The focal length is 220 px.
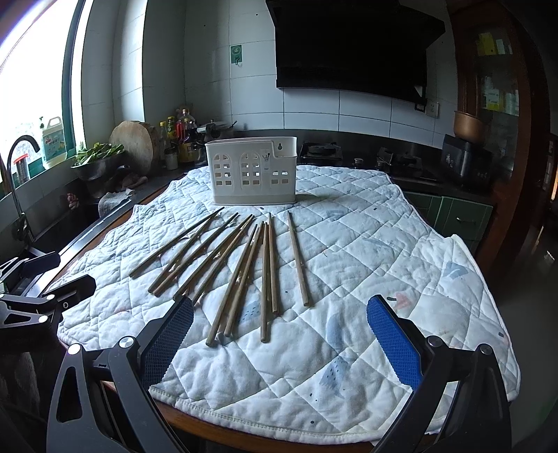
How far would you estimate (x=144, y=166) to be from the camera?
0.789 m

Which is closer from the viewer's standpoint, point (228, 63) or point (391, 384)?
point (391, 384)

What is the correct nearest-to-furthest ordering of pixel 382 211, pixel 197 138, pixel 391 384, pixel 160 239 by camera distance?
1. pixel 391 384
2. pixel 160 239
3. pixel 382 211
4. pixel 197 138

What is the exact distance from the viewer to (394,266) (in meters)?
0.285

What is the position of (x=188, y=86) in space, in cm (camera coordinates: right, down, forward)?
(-59.0, -98.9, 106.5)

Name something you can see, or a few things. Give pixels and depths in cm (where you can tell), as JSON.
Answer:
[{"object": "tap", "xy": [10, 168]}, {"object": "wooden cabinet", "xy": [495, 104]}, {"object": "white quilted cloth", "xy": [366, 251], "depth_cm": 31.8}, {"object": "cream slotted utensil holder", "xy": [251, 171], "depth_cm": 42.7}]

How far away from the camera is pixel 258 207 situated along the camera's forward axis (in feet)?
1.499

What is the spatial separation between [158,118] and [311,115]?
2.860 ft

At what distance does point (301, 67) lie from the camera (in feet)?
2.930

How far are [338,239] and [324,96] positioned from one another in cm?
107.6

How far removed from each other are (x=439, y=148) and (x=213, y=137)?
1.395 m

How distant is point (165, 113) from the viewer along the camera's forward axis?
95.2 cm

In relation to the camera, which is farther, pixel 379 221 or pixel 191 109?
pixel 191 109

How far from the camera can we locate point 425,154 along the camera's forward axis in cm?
106.1

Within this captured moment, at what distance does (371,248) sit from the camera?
1.065 ft

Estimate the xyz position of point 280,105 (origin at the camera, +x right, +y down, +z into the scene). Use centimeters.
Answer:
(1.5, -77.9, 109.7)

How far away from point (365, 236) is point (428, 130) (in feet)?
4.021

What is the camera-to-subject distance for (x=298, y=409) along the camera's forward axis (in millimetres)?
135
